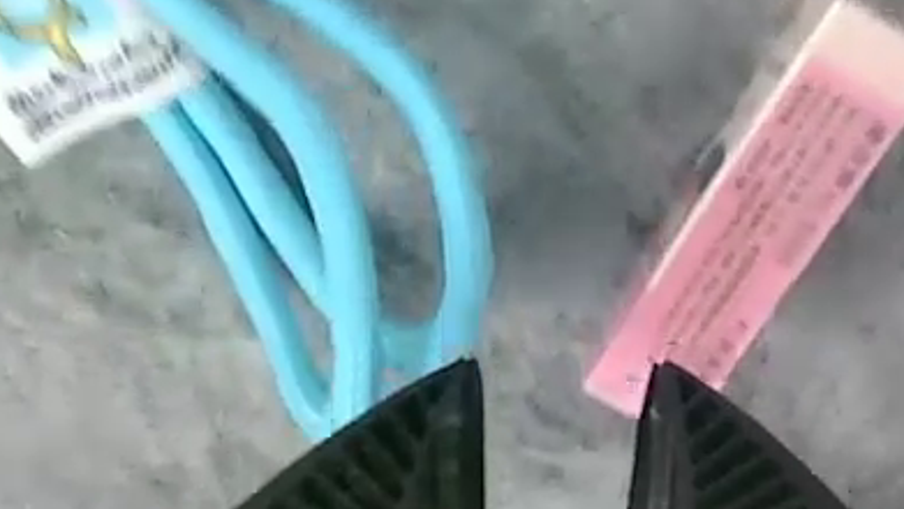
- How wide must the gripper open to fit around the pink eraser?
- It measures about 17mm.
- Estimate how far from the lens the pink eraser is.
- Close to 133mm.
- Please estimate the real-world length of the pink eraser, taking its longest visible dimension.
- My estimate is 61mm.
